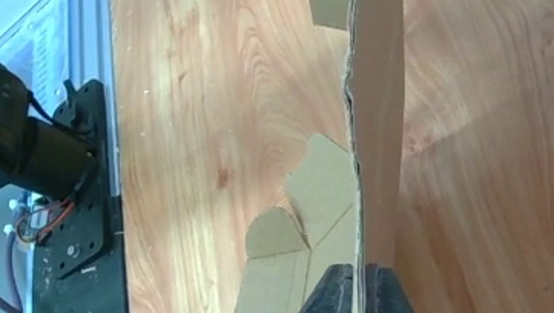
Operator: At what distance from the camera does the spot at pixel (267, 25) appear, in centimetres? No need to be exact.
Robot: 55 centimetres.
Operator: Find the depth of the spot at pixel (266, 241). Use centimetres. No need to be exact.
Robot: 46 centimetres.
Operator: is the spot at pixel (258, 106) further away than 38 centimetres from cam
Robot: Yes.
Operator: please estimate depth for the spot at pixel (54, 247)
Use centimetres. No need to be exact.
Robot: 62 centimetres.
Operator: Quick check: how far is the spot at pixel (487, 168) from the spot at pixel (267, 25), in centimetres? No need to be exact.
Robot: 25 centimetres.
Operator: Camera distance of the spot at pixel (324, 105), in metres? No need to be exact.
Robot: 0.48 metres.
